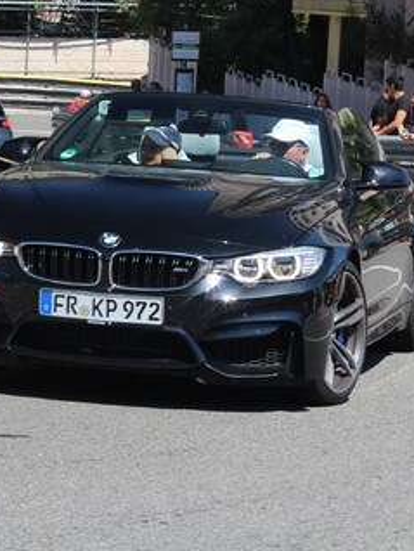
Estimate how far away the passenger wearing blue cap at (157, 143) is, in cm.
961.7
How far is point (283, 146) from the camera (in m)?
9.727
